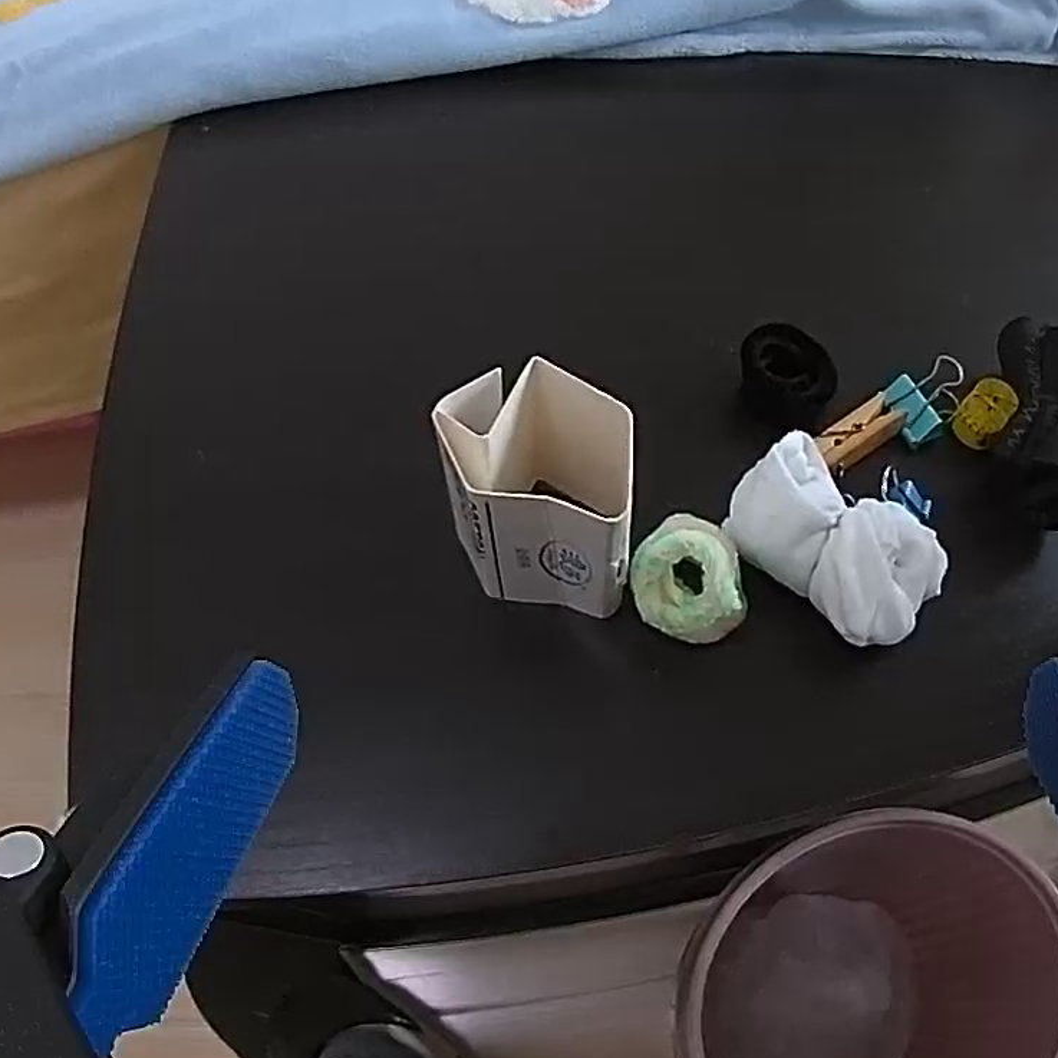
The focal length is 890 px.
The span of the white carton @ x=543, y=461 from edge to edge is 49 mm.
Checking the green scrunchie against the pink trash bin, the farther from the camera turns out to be the pink trash bin.
